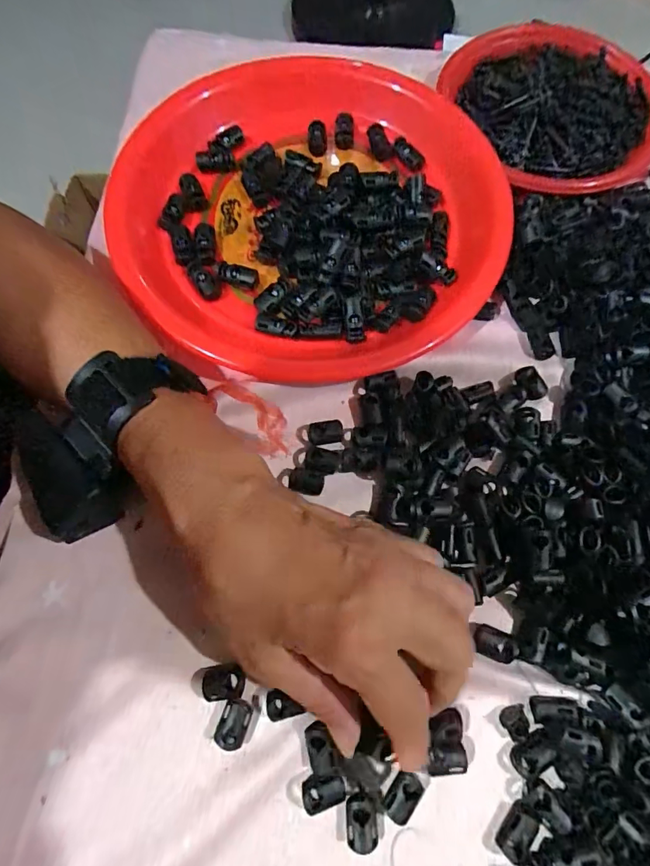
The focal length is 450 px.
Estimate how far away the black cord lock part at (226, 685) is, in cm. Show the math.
Edge pixels: (201, 682), (245, 682)
True size ≈ 2.2 cm
Size in pixels = 245 − 201 = 44 px
Depth = focal length × true size ÷ size in pixels = 450 × 2.2 ÷ 44 = 22.5 cm
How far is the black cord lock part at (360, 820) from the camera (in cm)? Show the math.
Edge pixels: (361, 792), (363, 855)
True size ≈ 2.9 cm
Size in pixels = √((363 − 361)² + (855 − 792)²) = 63 px
Depth = focal length × true size ÷ size in pixels = 450 × 2.9 ÷ 63 = 20.7 cm
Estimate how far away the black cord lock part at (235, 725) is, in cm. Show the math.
Edge pixels: (243, 699), (224, 750)
True size ≈ 2.6 cm
Size in pixels = √((243 − 224)² + (750 − 699)²) = 54 px
Depth = focal length × true size ÷ size in pixels = 450 × 2.6 ÷ 54 = 21.7 cm
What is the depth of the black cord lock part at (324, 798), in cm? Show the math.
Edge pixels: (301, 795), (346, 795)
True size ≈ 2.1 cm
Size in pixels = 346 − 301 = 45 px
Depth = focal length × true size ÷ size in pixels = 450 × 2.1 ÷ 45 = 21.0 cm
